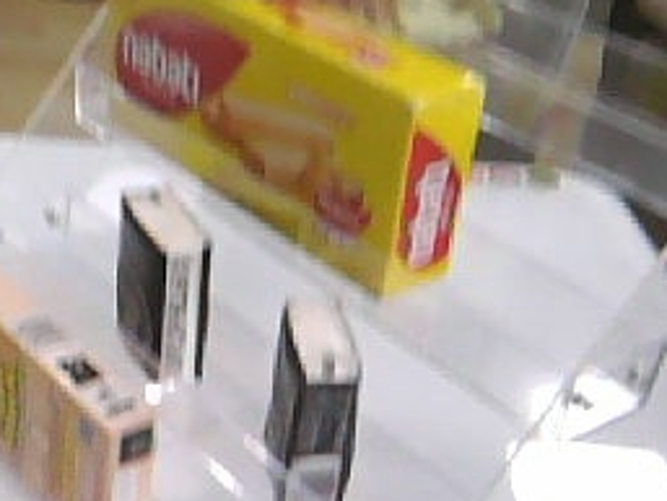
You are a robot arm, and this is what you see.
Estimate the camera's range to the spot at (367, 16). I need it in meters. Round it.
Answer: around 0.53 meters
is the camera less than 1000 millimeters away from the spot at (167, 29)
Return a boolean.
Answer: true
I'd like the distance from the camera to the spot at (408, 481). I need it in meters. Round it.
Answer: around 0.63 meters
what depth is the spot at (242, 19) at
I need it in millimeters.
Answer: around 516 millimeters
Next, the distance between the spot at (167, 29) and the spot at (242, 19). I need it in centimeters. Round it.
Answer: around 5 centimeters
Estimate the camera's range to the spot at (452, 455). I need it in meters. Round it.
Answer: around 0.66 meters
